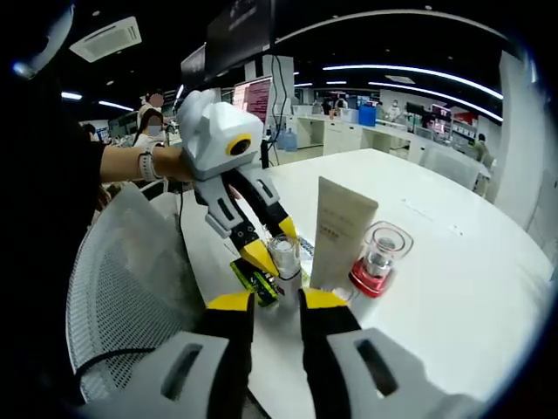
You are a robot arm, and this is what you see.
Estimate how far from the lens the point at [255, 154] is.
It's 20 centimeters away.

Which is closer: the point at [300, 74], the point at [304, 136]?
Going with the point at [304, 136].

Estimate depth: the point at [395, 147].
It's 378 centimeters away.

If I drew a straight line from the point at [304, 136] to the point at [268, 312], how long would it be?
My estimate is 390 centimeters.

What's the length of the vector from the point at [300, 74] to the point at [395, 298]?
That's roughly 644 centimeters.

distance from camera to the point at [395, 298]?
Depth: 22 centimeters.

